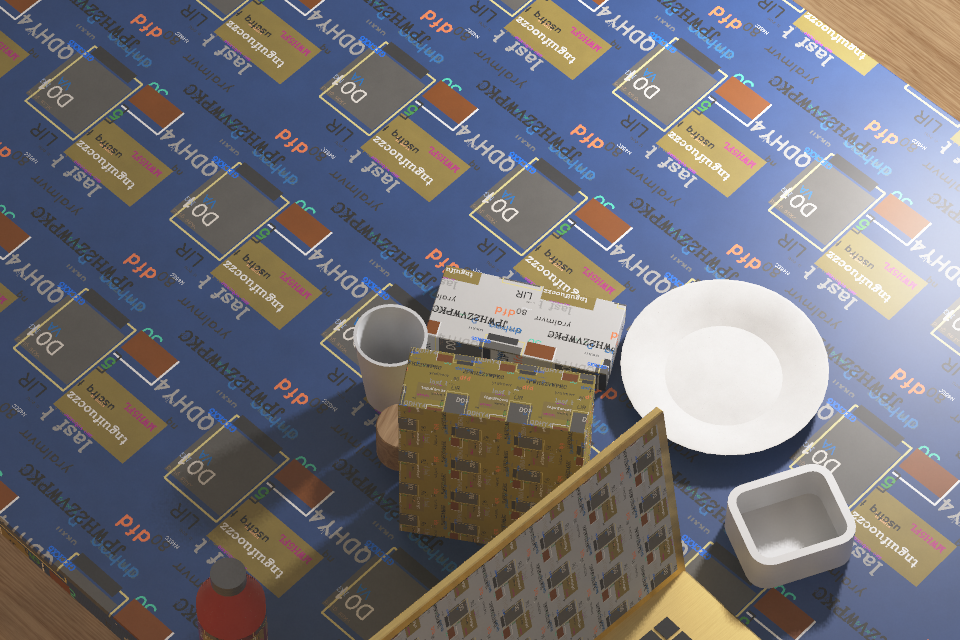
the box at column 485, row 441 range from camera = 3.19 meters
viewer distance to the bottle at column 231, row 604 = 3.15 meters
Euclidean distance the cup at column 387, row 350 to the surface at column 784, row 351 = 0.36 meters
spatial distance the bottle at column 231, row 604 to the tray at column 789, row 526 = 0.52 meters
the cup at column 387, row 350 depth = 3.40 meters
depth to the tray at column 789, row 526 = 3.34 meters
depth reading for the surface at column 459, row 500 = 3.28 meters
